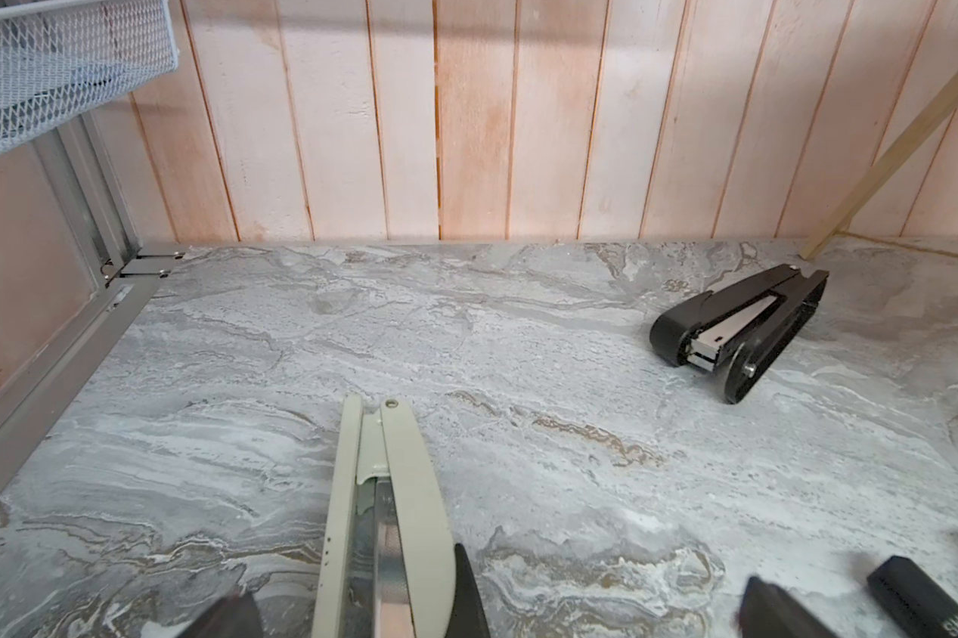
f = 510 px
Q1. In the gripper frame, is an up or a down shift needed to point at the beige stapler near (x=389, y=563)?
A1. Down

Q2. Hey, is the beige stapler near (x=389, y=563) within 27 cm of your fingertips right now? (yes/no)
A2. Yes

